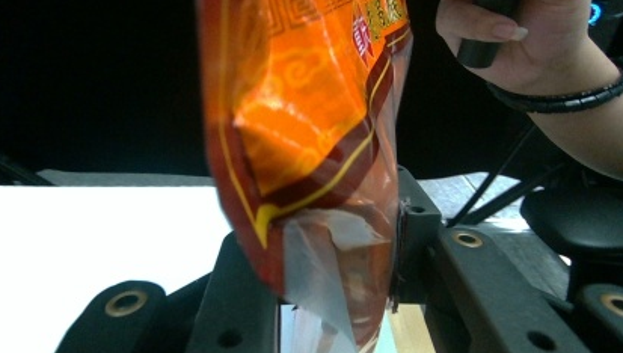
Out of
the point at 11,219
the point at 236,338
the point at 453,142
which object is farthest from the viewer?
the point at 453,142

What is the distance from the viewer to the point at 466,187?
1.529 meters

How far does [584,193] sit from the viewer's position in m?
0.336

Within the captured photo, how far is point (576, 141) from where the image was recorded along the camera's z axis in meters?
0.294

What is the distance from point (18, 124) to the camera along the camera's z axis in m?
1.020

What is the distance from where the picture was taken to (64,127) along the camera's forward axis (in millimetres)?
1016

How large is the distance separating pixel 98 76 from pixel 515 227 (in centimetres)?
157.3

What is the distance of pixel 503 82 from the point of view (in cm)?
24.7

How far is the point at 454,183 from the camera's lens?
1560mm

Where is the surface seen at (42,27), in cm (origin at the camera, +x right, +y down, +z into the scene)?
(-71.3, -39.5, 86.0)

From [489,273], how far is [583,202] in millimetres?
355

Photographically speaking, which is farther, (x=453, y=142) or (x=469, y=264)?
(x=453, y=142)

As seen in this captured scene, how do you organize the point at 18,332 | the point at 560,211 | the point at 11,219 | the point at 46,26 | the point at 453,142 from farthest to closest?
the point at 453,142
the point at 46,26
the point at 11,219
the point at 560,211
the point at 18,332

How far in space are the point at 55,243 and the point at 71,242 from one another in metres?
0.015

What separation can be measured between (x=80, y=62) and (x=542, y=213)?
3.612ft

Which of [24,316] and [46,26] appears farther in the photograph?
[46,26]

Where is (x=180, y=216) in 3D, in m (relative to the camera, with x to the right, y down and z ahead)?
(-0.145, 0.044, 0.360)

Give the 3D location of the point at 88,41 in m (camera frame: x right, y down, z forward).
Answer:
(-0.598, -0.361, 0.867)

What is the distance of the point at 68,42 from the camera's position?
87.3cm

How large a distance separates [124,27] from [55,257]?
0.748m

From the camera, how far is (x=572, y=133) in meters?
0.287

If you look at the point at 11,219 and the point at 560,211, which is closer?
the point at 560,211

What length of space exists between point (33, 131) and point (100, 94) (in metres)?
0.303
